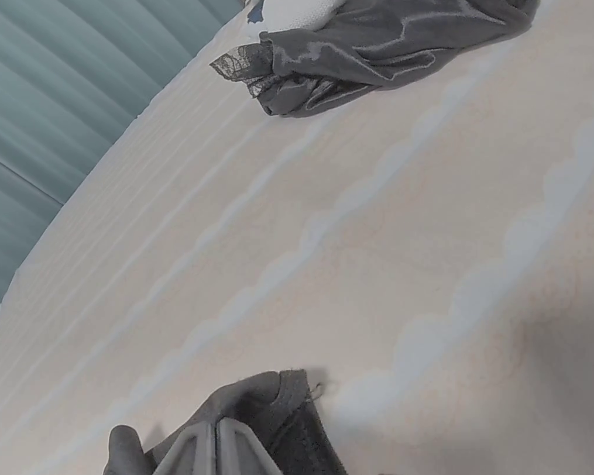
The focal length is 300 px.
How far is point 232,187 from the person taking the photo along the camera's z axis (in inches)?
9.29

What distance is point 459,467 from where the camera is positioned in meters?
0.075

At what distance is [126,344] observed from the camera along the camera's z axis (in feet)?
0.627

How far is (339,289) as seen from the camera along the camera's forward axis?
135 millimetres

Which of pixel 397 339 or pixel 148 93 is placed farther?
pixel 148 93

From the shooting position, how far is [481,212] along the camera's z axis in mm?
121

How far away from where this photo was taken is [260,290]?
0.158 m

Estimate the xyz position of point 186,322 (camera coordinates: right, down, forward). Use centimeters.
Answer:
(-6.5, 5.2, 17.1)

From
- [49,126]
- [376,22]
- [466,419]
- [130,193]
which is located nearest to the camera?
[466,419]

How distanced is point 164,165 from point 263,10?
23.0 centimetres

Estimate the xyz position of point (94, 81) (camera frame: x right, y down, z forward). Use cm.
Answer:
(-84.6, -73.0, 107.9)

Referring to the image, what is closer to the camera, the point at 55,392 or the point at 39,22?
the point at 55,392

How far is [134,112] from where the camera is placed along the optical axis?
1234mm

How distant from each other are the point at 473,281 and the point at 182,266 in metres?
0.178

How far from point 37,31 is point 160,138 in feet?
3.690

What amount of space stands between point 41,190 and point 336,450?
5.515 feet

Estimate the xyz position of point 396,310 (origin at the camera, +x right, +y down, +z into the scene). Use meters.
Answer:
(0.039, 0.027, 0.117)

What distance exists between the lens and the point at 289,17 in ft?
0.736

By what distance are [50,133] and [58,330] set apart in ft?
4.229

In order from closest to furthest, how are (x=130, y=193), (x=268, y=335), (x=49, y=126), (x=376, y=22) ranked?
1. (x=268, y=335)
2. (x=376, y=22)
3. (x=130, y=193)
4. (x=49, y=126)

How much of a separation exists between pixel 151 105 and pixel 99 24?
59.4cm

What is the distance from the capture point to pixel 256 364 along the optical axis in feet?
0.433
